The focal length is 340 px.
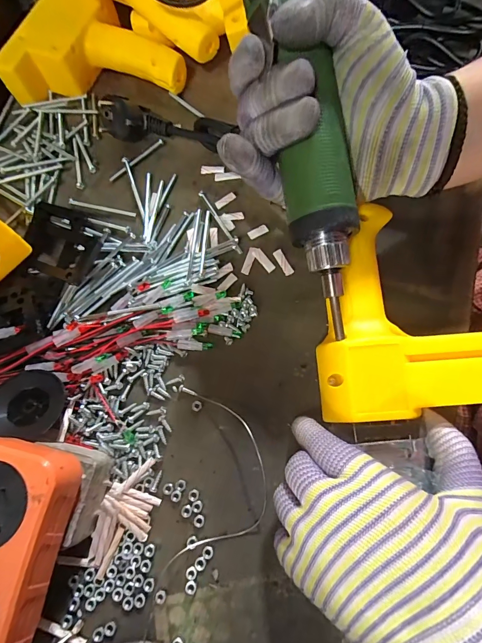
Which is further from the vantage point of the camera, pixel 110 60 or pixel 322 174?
pixel 110 60

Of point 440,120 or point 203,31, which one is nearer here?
point 440,120

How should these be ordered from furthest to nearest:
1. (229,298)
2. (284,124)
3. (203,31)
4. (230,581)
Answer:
(203,31)
(229,298)
(230,581)
(284,124)

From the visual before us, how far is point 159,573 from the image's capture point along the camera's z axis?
21.2 centimetres

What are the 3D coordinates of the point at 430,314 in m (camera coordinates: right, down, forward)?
(0.146, -0.005, 0.257)

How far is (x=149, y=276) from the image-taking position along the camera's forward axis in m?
0.279

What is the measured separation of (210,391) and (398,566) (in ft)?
0.494

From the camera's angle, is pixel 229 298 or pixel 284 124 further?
pixel 229 298

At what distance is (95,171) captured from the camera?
32.4 centimetres

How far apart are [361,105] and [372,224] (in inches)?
2.87

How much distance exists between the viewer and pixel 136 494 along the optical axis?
0.735ft

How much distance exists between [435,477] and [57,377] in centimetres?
24.9

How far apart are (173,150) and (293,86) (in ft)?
0.587

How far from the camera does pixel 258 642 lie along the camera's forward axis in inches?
7.73

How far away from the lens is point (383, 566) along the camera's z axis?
14.6 cm

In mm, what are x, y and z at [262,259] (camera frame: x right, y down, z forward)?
(18, -50, 281)

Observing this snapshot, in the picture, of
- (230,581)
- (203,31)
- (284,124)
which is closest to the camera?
(284,124)

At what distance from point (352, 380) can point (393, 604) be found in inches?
4.12

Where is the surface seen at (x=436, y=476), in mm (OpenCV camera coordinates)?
(109, 86, 182)

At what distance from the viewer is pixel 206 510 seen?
222mm

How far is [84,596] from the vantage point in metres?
0.209

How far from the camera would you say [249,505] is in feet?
0.731

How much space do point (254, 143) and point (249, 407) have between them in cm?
17.1
